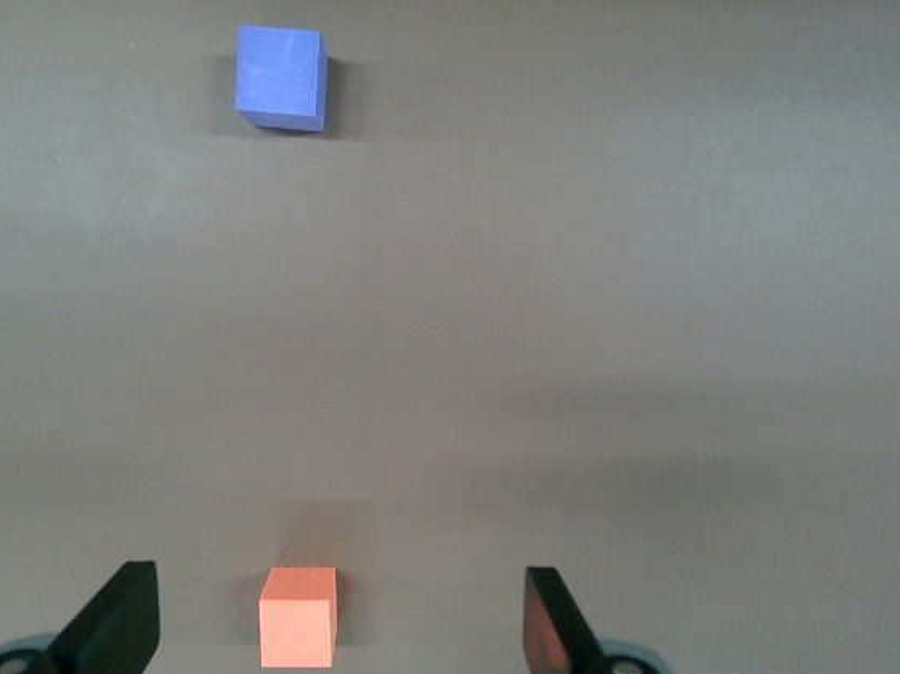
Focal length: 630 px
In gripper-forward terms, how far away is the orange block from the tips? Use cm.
35.7 centimeters
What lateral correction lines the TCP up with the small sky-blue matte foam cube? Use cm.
6.5 centimeters to the left
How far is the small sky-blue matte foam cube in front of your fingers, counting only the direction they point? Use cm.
32.4 centimeters
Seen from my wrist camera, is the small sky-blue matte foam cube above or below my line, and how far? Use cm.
23.7 centimeters up
